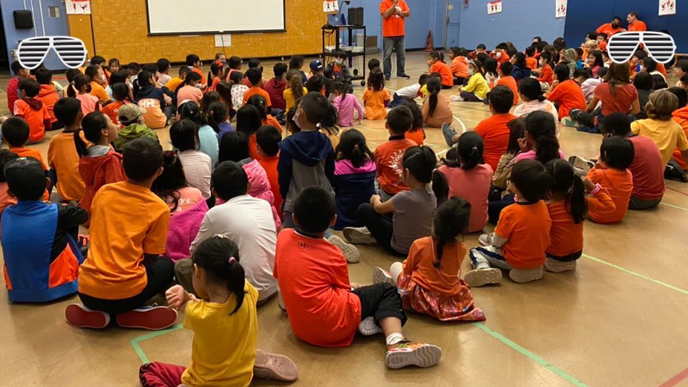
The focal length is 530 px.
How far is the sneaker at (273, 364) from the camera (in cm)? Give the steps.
Edge pixels: (254, 364), (298, 371)
Physical size across the view ≈ 18.7 cm
Apparent size = √((298 − 254)² + (371 − 364)²) = 45 px
Depth = focal length × physical size ÷ apparent size = 530 × 18.7 ÷ 45 = 220.2 cm
